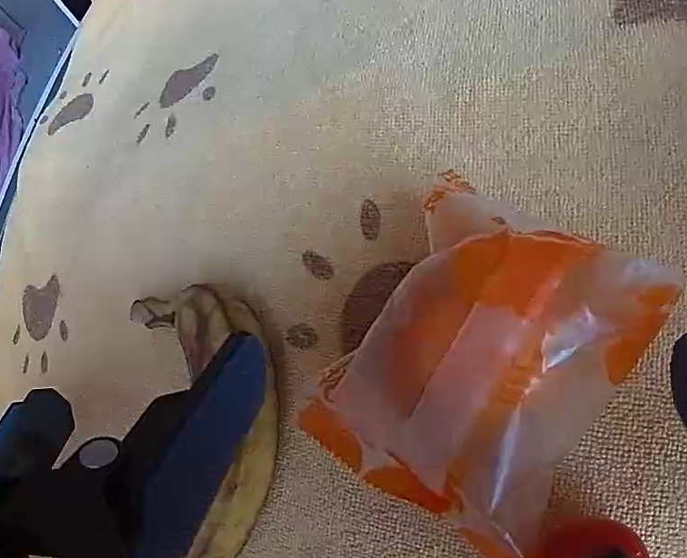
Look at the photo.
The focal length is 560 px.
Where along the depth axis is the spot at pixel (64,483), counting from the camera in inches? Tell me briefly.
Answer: Roughly 3.0 inches from the viewpoint.
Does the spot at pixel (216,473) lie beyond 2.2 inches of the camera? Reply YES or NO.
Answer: YES
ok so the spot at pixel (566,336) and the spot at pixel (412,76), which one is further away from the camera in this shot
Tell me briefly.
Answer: The spot at pixel (412,76) is farther.
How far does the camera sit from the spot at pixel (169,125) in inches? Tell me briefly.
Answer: It's about 10.3 inches away.
